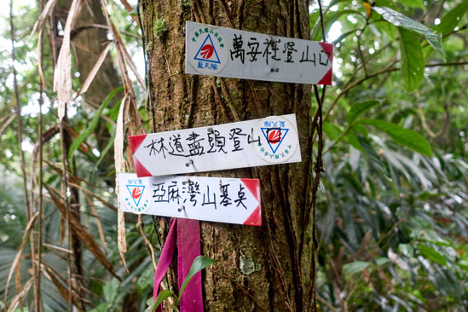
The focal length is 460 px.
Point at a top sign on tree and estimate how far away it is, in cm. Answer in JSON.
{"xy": [255, 55], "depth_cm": 53.7}
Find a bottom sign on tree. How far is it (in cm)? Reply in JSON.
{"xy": [193, 197], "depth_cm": 54.7}
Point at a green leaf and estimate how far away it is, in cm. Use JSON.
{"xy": [89, 127], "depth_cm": 78.7}
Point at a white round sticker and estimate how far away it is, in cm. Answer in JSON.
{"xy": [206, 49], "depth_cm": 52.3}
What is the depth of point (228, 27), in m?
0.534
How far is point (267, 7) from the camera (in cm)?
54.9
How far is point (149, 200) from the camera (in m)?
0.586
